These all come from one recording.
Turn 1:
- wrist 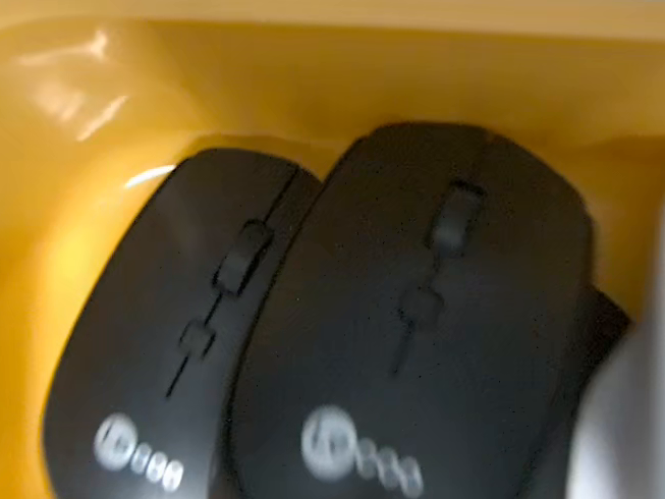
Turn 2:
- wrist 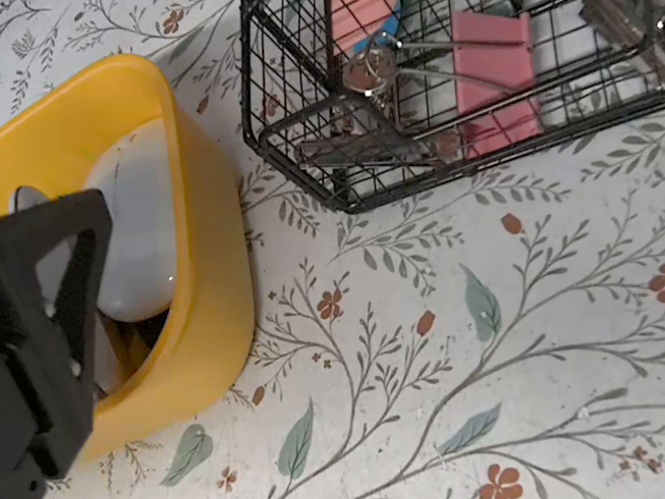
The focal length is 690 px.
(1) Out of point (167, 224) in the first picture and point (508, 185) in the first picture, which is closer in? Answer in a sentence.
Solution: When point (167, 224) in the first picture and point (508, 185) in the first picture are compared by distance to the camera, the closer is point (508, 185) in the first picture.
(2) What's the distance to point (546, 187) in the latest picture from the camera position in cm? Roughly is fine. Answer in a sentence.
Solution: The distance between the lens and point (546, 187) in the latest picture is 28 cm.
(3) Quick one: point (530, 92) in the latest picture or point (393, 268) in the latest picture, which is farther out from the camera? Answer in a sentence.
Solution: Checking point (393, 268) in the latest picture against point (530, 92) in the latest picture, the farther from the camera turns out to be point (393, 268) in the latest picture.
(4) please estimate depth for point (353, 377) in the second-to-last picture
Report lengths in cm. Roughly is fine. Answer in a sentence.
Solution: From where the picture was taken, point (353, 377) in the second-to-last picture is about 11 cm away.
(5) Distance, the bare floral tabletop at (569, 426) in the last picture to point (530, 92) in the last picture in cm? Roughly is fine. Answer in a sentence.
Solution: Point (530, 92) in the last picture lies at a distance from the bare floral tabletop at (569, 426) in the last picture of about 11 cm.
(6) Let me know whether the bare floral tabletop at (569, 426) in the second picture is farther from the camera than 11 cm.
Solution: Yes.
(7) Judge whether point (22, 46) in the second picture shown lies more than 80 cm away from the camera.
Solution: No.
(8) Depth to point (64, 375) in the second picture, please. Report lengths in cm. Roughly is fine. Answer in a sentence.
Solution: Seen from the camera, point (64, 375) in the second picture lies at a depth of 19 cm.
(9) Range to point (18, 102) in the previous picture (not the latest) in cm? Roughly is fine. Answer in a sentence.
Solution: The camera is separated from point (18, 102) in the previous picture (not the latest) by 14 cm.
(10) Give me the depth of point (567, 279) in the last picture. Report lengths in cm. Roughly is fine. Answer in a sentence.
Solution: The range from the camera to point (567, 279) in the last picture is 26 cm.
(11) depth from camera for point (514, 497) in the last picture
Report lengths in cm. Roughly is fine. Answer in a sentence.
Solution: The picture puts point (514, 497) in the last picture at a depth of 24 cm.
